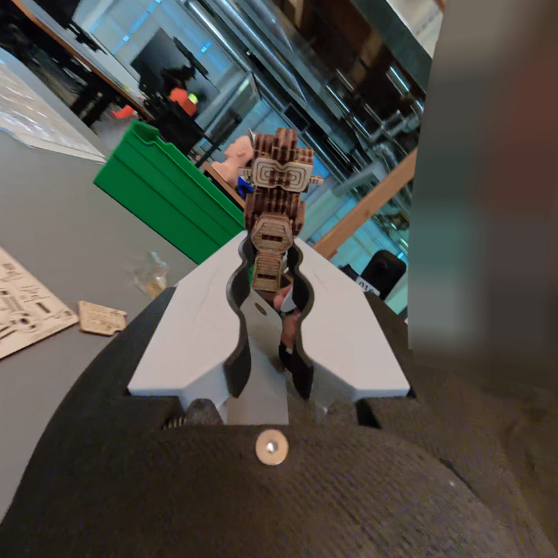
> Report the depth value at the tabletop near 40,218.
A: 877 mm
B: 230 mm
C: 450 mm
B
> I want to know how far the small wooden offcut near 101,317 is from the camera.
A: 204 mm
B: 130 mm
A
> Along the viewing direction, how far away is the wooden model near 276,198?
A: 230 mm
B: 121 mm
B
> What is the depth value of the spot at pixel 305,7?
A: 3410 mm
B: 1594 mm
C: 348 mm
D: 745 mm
A
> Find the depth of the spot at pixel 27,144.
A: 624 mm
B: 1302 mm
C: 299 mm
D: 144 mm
C
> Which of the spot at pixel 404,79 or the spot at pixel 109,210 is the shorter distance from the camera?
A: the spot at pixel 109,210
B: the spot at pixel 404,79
A
